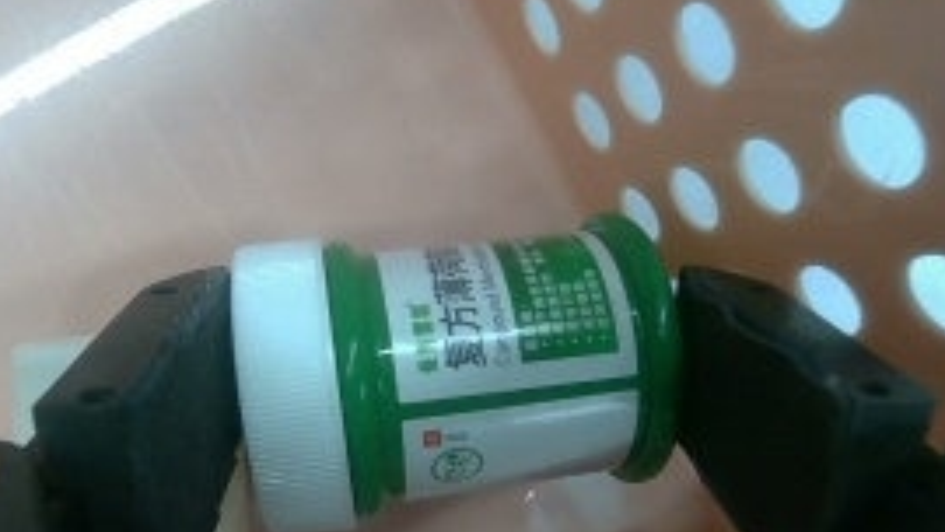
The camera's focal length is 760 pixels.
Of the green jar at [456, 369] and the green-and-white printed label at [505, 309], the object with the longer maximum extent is the green jar.
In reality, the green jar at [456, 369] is 30mm wide.
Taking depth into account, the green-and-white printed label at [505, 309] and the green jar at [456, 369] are 9mm apart.
